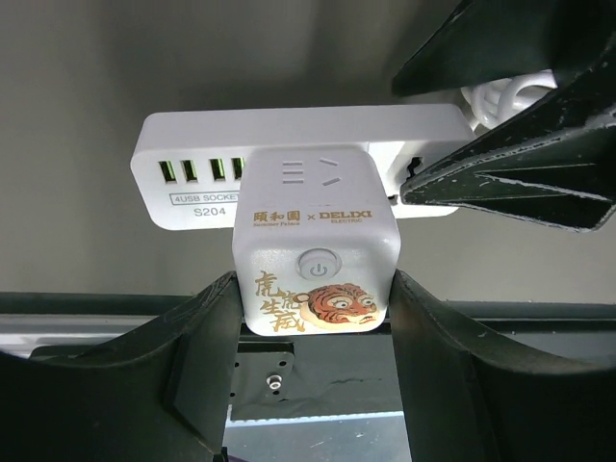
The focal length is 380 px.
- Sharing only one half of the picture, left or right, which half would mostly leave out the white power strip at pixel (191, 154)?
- right
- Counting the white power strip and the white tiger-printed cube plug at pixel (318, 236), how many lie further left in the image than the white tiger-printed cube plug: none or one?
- one
